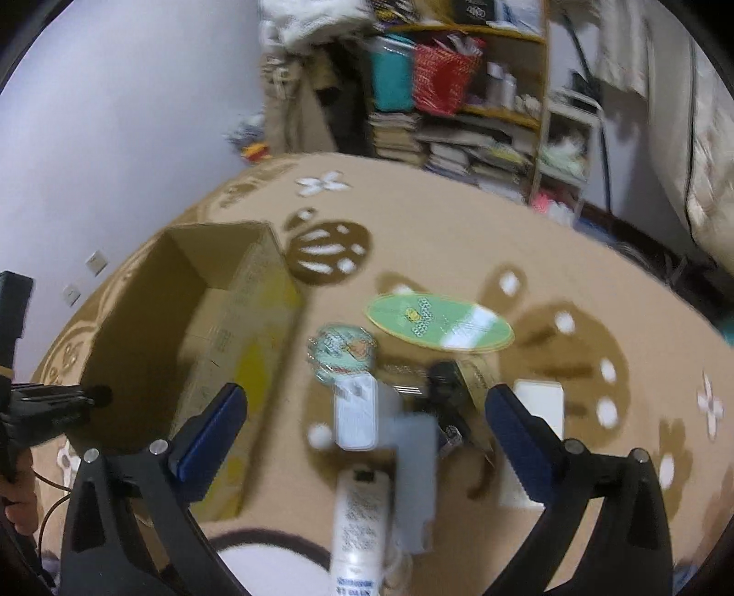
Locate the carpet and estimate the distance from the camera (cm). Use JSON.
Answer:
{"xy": [450, 239], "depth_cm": 33.3}

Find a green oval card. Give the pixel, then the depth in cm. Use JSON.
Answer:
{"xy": [438, 321], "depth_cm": 26.2}

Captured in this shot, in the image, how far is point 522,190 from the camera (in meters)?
0.894

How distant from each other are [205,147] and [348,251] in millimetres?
1164

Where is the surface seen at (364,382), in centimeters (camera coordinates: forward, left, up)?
(18.5, 0.1, -5.2)

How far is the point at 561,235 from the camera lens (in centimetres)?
32.7

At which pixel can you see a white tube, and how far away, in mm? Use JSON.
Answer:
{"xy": [363, 518], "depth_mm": 163}

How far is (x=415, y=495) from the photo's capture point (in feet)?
0.531

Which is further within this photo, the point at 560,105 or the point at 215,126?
the point at 215,126

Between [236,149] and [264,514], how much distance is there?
4.620 ft

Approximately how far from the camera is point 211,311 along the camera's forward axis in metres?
0.303

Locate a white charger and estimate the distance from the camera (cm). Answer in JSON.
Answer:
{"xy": [356, 422], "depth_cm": 17.4}

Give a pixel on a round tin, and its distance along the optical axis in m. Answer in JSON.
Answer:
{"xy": [342, 351], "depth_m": 0.235}

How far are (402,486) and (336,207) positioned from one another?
359 millimetres

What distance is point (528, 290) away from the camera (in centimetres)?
27.1

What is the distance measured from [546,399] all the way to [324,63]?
1279mm

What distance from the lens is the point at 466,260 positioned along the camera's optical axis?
309mm

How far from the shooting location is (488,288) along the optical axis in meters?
0.281

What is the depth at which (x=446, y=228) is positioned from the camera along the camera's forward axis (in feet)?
1.135

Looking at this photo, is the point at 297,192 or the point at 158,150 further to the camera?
the point at 158,150

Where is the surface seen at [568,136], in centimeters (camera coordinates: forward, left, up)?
(66.2, -70.4, 58.6)

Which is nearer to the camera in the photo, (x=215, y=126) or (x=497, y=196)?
(x=497, y=196)
